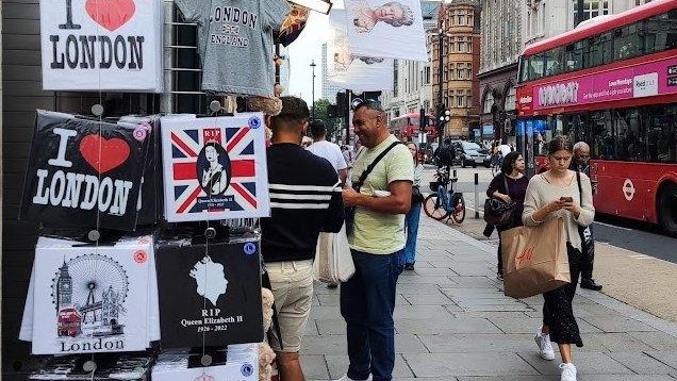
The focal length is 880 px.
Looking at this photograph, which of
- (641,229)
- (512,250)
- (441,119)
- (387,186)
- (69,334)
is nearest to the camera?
(69,334)

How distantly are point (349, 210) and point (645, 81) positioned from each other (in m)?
12.8

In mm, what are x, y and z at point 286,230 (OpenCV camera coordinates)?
(-266, 207, 4601)

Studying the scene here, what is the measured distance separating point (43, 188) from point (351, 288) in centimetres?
244

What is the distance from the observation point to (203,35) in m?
4.15

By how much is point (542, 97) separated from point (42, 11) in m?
19.9

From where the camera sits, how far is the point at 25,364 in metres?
4.54

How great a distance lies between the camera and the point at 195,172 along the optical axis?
145 inches

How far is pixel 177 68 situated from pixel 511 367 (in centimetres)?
364

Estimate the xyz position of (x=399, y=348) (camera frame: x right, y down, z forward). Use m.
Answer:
(0.50, 1.28, 7.12)

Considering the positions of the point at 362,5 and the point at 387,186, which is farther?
the point at 362,5

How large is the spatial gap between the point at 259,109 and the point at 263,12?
0.50 m

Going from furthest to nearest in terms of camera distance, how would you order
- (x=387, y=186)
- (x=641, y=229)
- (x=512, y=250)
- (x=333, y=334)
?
1. (x=641, y=229)
2. (x=333, y=334)
3. (x=512, y=250)
4. (x=387, y=186)

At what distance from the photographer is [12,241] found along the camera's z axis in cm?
468

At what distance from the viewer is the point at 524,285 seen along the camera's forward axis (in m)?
6.20

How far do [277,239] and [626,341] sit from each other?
4.06m

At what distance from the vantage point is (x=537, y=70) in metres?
23.0

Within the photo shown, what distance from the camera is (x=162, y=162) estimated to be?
12.2 ft

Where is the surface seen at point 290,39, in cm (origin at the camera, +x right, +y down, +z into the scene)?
(-64, -199, 1180)

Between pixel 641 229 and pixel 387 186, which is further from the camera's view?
pixel 641 229

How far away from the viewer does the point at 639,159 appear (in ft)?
56.4

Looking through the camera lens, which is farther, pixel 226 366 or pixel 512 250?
pixel 512 250

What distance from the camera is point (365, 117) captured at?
213 inches
